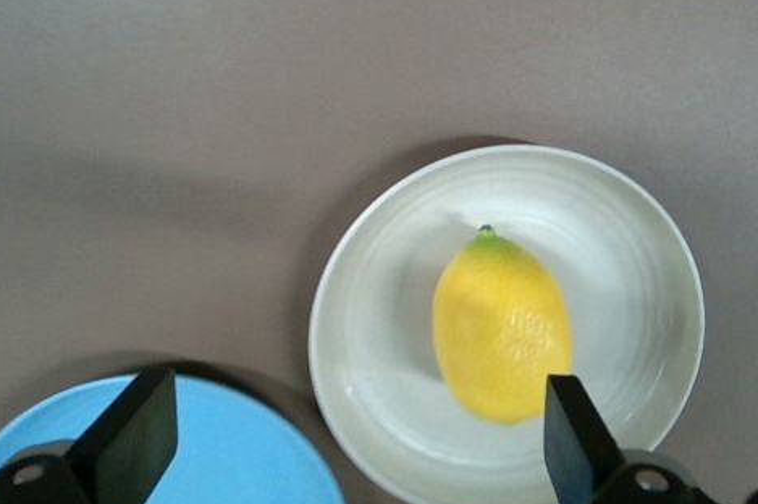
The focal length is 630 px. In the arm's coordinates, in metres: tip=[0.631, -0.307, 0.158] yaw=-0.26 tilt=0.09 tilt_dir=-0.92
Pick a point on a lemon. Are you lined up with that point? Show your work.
Lemon: at (501, 330)
Going straight down, the gripper lands at: (359, 254)
Offset right in the image ≈ 0.061 m
Offset up in the image ≈ -0.025 m
Image right, in the arm's axes = (cos(yaw), sin(yaw)) = (cos(-0.26), sin(-0.26)) = (0.966, -0.257)
Image up, in the arm's axes = (-sin(yaw), cos(yaw)) = (0.257, 0.966)
Move = offset right × image right + offset up × image up = 0.061 × (0.966, -0.257) + (-0.025) × (0.257, 0.966) = (0.053, -0.040) m
Target = tip + move = (0.631, -0.307) + (0.053, -0.040) = (0.684, -0.347) m
Length of the move = √(0.053² + (-0.040)²) = 0.066 m
Lined up (within 0.02 m)? 0.066 ≥ 0.02, so no
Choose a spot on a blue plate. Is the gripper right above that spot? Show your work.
Blue plate: at (246, 482)
Going straight down, the gripper lands at: (359, 254)
Offset right in the image ≈ -0.064 m
Offset up in the image ≈ -0.127 m
Image right, in the arm's axes = (cos(yaw), sin(yaw)) = (cos(-0.26), sin(-0.26)) = (0.966, -0.257)
Image up, in the arm's axes = (-sin(yaw), cos(yaw)) = (0.257, 0.966)
Move = offset right × image right + offset up × image up = -0.064 × (0.966, -0.257) + (-0.127) × (0.257, 0.966) = (-0.094, -0.106) m
Target = tip + move = (0.631, -0.307) + (-0.094, -0.106) = (0.537, -0.413) m
Length of the move = √((-0.094)² + (-0.106)²) = 0.142 m
Lined up (within 0.02 m)? 0.142 ≥ 0.02, so no
